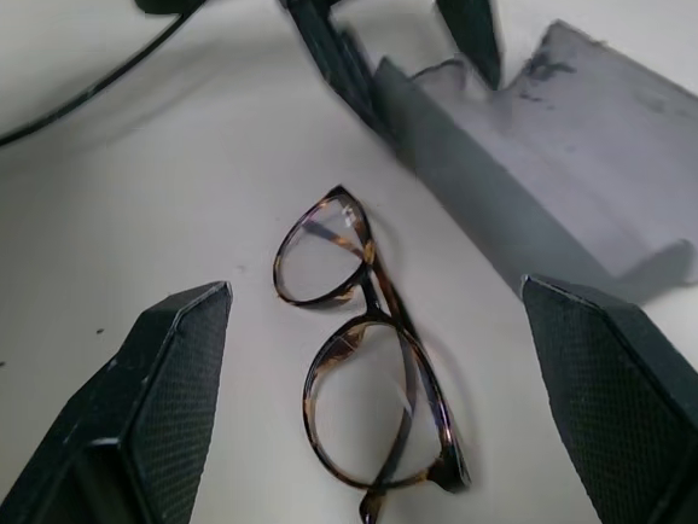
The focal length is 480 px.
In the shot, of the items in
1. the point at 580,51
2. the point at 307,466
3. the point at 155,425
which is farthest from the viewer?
the point at 580,51

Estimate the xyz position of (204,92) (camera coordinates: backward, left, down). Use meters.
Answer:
(-0.283, 0.087, -0.103)

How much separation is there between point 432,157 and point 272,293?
9.5cm

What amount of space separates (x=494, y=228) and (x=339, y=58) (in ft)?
0.35

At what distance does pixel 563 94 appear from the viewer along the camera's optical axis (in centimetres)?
25.1

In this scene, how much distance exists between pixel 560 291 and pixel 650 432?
0.097 feet

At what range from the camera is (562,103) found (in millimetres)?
251

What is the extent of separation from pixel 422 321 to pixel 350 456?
2.22 inches

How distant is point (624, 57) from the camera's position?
0.24m

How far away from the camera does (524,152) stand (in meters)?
0.24

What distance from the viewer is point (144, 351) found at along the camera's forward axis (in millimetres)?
66

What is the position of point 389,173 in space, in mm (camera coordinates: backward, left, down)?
(-234, -19, -43)

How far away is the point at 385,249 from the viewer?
0.20 metres

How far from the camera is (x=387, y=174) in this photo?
0.767 feet

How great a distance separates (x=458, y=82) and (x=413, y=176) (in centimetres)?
6.8

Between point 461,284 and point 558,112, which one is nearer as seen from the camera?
point 461,284

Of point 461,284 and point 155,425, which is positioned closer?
point 155,425

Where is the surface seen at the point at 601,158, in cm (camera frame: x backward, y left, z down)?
(-23.3, -12.2, -5.0)

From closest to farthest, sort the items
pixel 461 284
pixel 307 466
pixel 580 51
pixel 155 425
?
pixel 155 425, pixel 307 466, pixel 461 284, pixel 580 51

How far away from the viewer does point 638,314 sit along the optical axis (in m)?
0.07

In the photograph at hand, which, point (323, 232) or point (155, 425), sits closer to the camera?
point (155, 425)

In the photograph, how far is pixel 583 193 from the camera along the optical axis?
0.721 ft

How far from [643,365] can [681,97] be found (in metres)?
0.23
